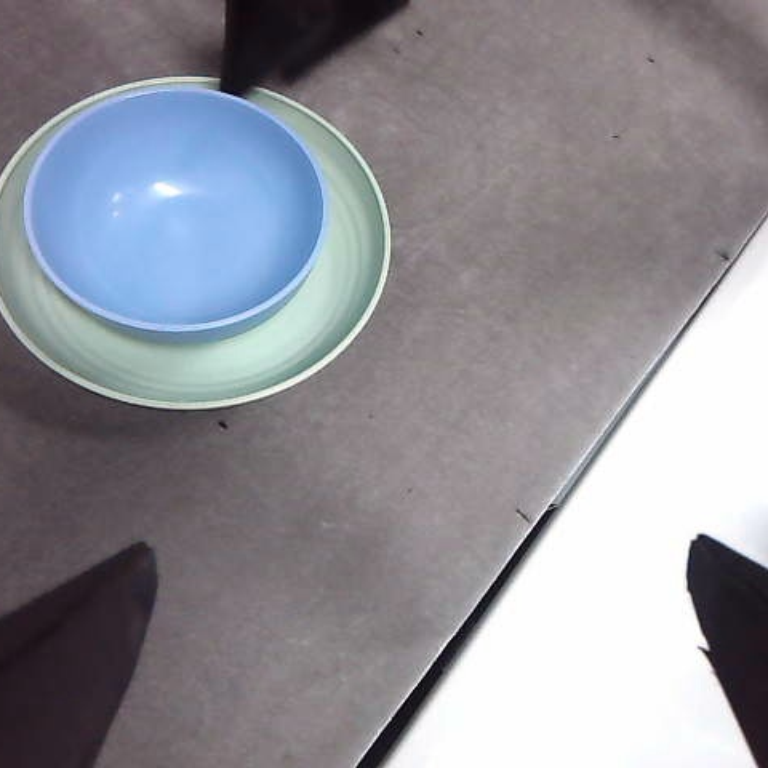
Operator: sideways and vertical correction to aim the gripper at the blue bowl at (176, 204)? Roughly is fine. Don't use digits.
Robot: Left: fourteen centimetres / up: two centimetres.
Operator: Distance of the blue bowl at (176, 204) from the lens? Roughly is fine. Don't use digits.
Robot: Forty centimetres.
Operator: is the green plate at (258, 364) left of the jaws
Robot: Yes.
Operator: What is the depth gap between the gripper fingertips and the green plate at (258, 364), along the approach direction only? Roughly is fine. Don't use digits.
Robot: Twenty-five centimetres.
